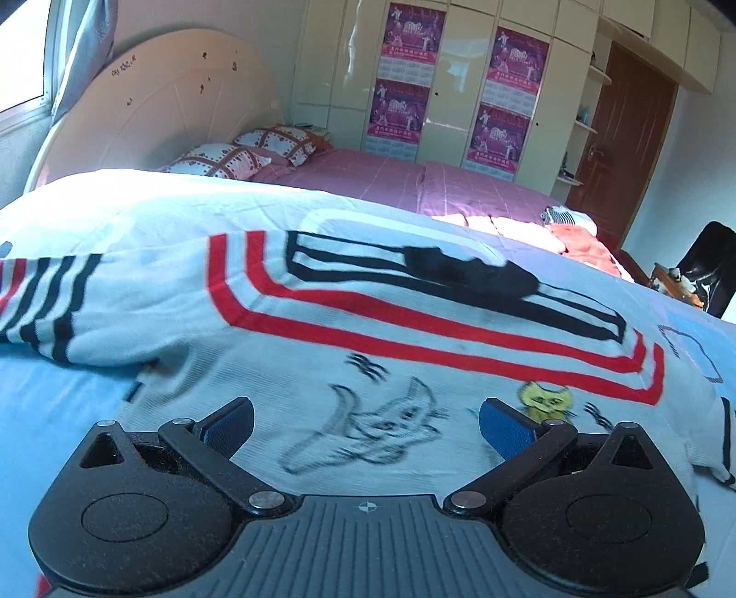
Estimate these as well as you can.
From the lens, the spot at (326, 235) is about 1.2 ft away.
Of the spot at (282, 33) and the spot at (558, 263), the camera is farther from the spot at (282, 33).
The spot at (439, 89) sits 6.7 ft from the camera.
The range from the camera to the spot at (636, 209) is 8.7 ft.
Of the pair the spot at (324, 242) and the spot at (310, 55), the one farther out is the spot at (310, 55).
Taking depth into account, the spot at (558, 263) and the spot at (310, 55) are 8.2 ft apart.
